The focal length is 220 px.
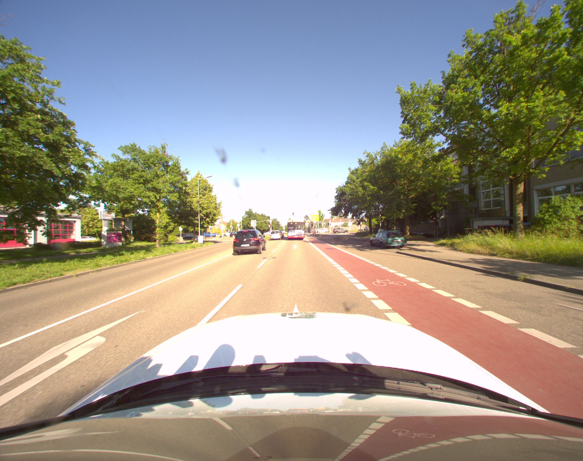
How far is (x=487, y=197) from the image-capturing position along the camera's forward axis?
23.6 m

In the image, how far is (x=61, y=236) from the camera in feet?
100

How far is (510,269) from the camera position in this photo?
7421mm

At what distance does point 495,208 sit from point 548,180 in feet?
16.3

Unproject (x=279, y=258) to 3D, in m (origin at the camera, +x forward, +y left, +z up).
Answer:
(11.68, 0.87, -1.57)

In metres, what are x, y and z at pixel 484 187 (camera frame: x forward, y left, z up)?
(23.60, -20.44, 4.48)

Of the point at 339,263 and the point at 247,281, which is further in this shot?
the point at 339,263

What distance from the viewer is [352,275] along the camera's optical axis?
24.4ft

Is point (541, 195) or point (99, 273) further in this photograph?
point (541, 195)

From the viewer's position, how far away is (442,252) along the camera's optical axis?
12.6 metres

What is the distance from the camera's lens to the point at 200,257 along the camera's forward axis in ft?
48.1

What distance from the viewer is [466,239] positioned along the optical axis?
1298 cm

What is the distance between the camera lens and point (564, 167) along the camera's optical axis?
16.3 meters

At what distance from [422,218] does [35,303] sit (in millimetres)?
31495

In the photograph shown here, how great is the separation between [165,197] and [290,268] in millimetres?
15635

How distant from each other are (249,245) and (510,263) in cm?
1233

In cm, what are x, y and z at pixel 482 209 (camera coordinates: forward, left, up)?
(2348, -2015, 211)

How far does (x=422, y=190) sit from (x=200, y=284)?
24.9m

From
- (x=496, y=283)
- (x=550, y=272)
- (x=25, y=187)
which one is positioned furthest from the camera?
(x=25, y=187)

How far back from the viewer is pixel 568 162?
1600 centimetres

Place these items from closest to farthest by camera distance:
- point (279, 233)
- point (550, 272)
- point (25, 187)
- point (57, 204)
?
point (550, 272)
point (25, 187)
point (57, 204)
point (279, 233)

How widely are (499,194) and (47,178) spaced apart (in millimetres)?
36068

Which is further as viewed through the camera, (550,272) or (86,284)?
(86,284)
